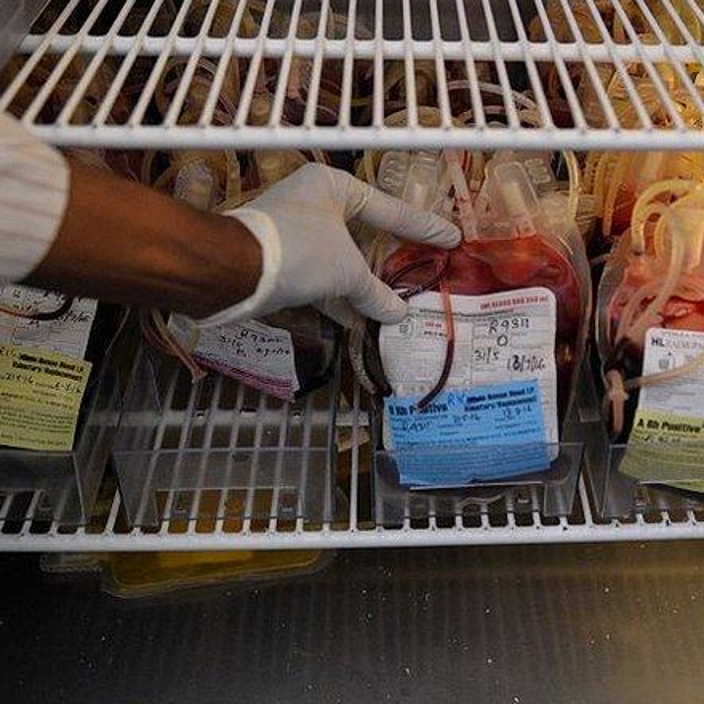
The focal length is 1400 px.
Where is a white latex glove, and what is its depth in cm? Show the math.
Location: (328, 247)
Endpoints: (207, 320), (453, 224)
Apparent size = √((453 - 207)² + (320 - 224)²) = 264 px
Actual size ≈ 13.7 cm
Distance from the camera = focal length · actual size / apparent size = 1400 · 13.7 / 264 = 72.7 cm
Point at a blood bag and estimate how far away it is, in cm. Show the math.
Location: (480, 330)
Endpoints: (458, 484), (506, 154)
Apparent size = √((506 - 458)² + (484 - 154)²) = 333 px
Actual size ≈ 18.5 cm
Distance from the camera = focal length · actual size / apparent size = 1400 · 18.5 / 333 = 77.8 cm
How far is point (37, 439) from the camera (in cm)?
76.8
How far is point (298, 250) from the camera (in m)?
0.70
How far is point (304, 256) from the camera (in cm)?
70.1
